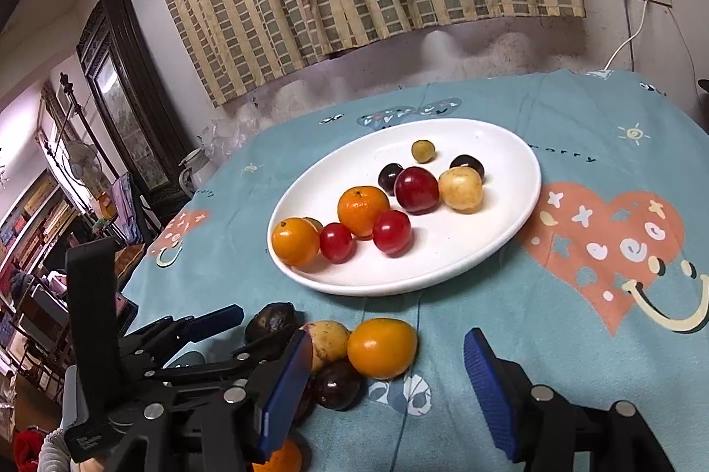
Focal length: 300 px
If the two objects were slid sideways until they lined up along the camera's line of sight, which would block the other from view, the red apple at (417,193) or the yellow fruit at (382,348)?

the yellow fruit

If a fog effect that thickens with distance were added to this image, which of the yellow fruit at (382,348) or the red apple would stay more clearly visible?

the yellow fruit

